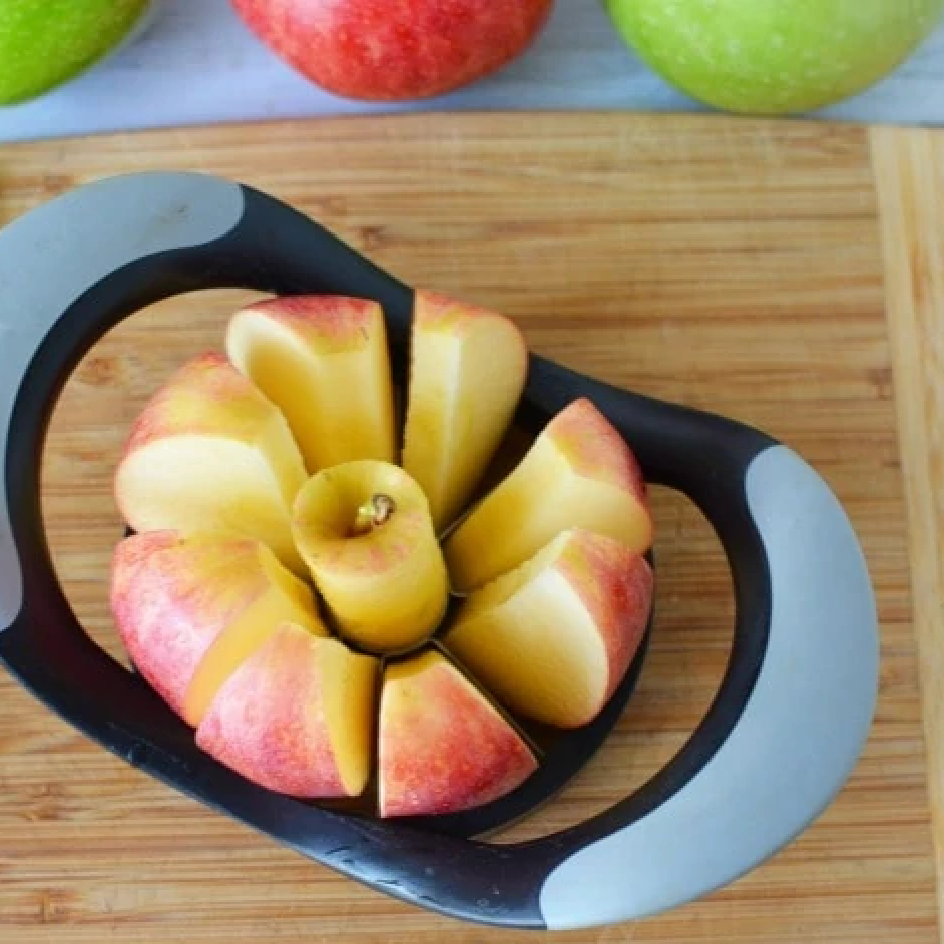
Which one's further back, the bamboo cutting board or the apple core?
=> The bamboo cutting board.
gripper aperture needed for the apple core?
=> 2.4 cm.
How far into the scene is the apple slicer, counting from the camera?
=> 43.8 cm.
